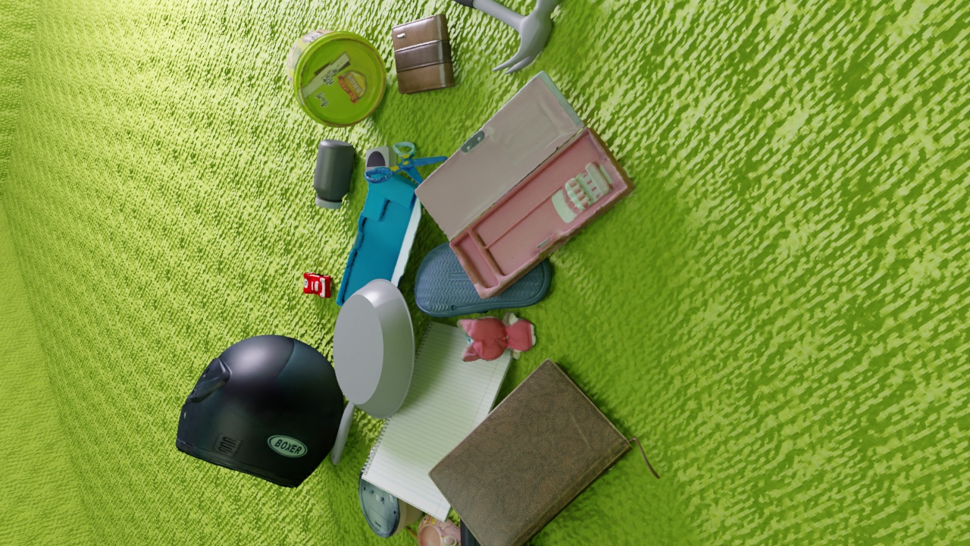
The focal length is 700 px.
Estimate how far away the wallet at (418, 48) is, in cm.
99.4
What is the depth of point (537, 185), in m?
0.82
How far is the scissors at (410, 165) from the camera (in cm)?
102.0
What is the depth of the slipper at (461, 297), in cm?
93.1
